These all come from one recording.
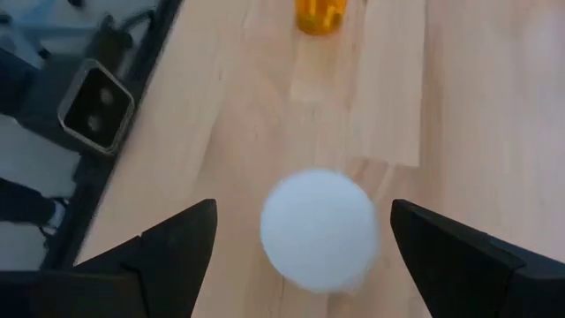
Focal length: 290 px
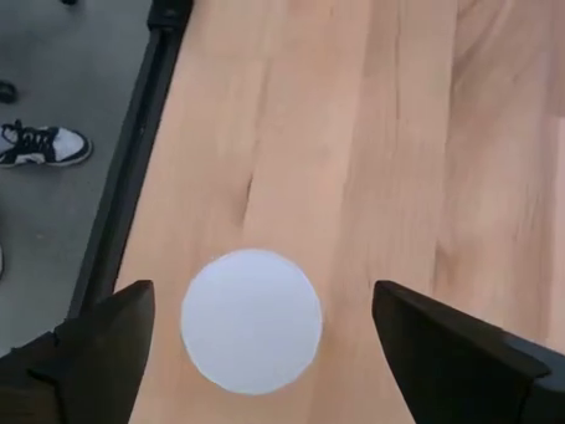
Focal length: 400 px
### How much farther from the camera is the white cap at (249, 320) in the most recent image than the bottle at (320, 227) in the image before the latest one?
2.1 centimetres

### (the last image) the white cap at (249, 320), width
approximately 4.4 centimetres

